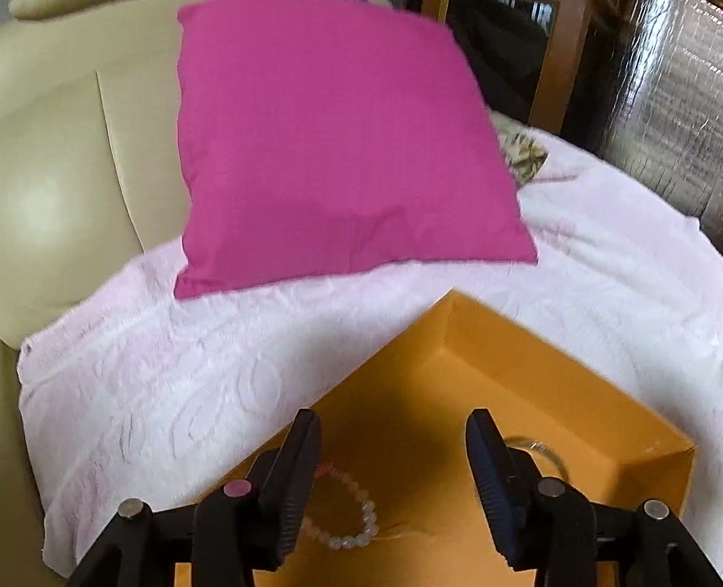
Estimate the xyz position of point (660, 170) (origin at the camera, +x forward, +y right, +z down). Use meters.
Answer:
(0.666, 0.739, -0.336)

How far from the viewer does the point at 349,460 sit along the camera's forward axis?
0.677ft

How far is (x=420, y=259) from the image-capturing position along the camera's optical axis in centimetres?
36.3

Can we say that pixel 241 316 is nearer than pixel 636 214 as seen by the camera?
Yes

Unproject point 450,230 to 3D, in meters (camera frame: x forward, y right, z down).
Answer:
(0.351, 0.086, -0.062)

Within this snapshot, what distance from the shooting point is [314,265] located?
32.8cm

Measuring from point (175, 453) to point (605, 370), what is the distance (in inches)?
13.80

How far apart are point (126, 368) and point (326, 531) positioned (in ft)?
0.685

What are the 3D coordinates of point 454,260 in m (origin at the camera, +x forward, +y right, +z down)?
(0.376, 0.096, -0.035)

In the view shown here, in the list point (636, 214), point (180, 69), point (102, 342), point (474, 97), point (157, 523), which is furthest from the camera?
point (636, 214)

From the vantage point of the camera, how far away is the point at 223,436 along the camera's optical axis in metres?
0.221

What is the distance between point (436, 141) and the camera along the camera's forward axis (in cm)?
34.1

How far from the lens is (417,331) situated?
22.2cm

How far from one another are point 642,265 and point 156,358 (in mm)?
571

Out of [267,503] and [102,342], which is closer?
[267,503]

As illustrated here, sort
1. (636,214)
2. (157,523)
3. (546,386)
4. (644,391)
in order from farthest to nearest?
(636,214)
(644,391)
(546,386)
(157,523)

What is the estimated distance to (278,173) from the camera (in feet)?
0.961

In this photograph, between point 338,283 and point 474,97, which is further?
point 474,97

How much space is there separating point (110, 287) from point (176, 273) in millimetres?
76

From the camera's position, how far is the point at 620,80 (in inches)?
25.04

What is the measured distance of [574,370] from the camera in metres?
0.193

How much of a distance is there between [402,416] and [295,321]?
12.2 cm
